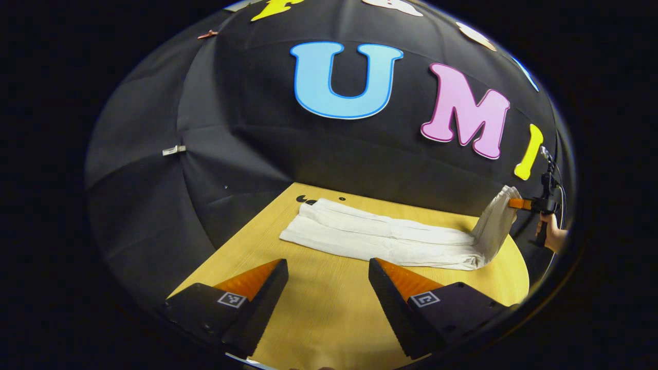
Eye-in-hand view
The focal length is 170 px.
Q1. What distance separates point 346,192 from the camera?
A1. Approximately 66.6 cm.

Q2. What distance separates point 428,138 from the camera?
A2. Approximately 41.2 cm.

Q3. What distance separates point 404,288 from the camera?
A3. Approximately 8.8 cm.

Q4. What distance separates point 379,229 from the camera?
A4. Approximately 48.1 cm.

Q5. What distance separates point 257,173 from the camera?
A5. Approximately 65.3 cm.

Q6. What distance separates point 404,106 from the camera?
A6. Approximately 37.9 cm.

